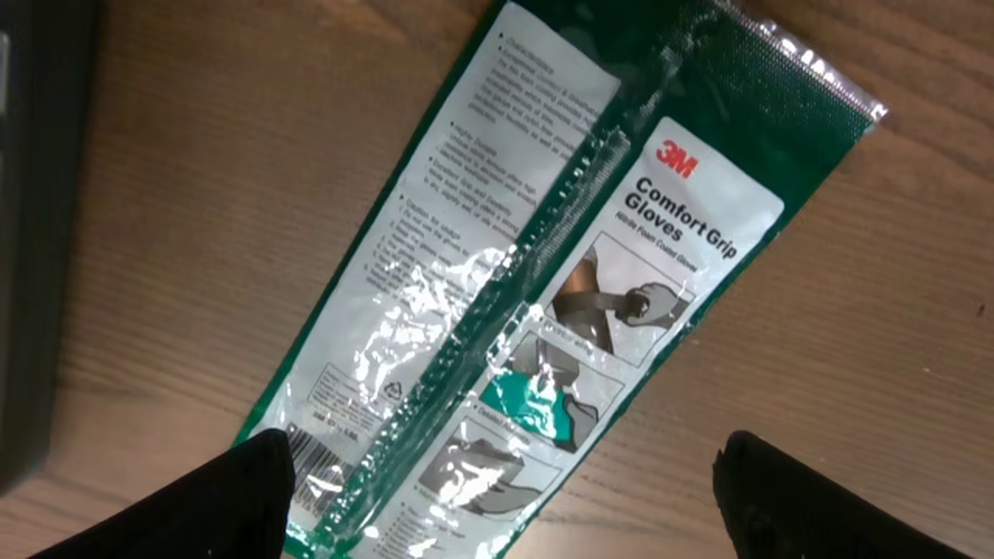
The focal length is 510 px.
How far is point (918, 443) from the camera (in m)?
0.23
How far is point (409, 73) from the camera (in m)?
0.19
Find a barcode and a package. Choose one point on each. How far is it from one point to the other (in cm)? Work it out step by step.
Barcode: pixel (322, 471), depth ≈ 22.4 cm
Package: pixel (640, 126), depth ≈ 17.9 cm
Gap across the image ≈ 19.0 cm
Depth gap = 22.4 − 17.9 = 4.5 cm
Distance = √(gap across the image² + depth gap²) = √(19.0² + 4.5²) = 19.5 cm
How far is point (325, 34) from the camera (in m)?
0.19
